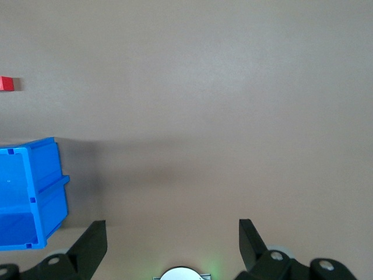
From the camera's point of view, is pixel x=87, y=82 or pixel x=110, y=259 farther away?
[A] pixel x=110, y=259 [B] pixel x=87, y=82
[A] pixel x=110, y=259

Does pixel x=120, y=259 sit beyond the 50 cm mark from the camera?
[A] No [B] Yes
[B] Yes

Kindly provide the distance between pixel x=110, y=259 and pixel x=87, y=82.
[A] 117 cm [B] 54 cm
[B] 54 cm

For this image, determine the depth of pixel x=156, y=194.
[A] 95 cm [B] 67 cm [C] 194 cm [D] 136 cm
[B] 67 cm

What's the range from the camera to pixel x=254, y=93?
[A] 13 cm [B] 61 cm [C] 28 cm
[B] 61 cm

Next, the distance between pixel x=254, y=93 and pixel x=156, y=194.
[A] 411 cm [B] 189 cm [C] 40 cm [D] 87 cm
[C] 40 cm

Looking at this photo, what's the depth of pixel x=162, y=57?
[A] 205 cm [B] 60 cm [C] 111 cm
[B] 60 cm

